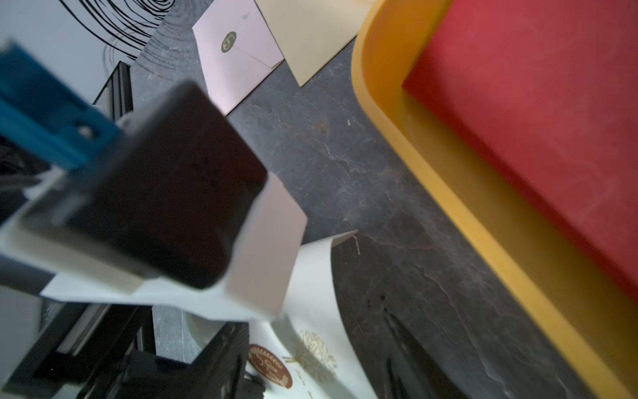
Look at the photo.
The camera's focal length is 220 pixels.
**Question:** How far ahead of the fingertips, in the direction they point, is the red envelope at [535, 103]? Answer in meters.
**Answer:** The red envelope at [535, 103] is 0.046 m ahead.

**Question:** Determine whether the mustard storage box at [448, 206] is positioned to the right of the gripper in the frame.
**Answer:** Yes

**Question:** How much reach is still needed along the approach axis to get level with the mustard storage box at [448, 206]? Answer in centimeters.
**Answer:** Still 0.7 cm.

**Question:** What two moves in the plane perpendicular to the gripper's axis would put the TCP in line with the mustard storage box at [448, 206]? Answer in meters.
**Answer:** It's 0.047 m to the right and 0.050 m up in the gripper's frame.

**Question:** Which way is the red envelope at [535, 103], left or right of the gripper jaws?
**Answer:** For the red envelope at [535, 103], it's right.

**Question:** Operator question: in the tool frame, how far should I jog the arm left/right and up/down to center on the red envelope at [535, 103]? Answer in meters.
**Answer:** To center the red envelope at [535, 103] on the tool axis, the gripper moves 0.100 m to the right and 0.079 m up.

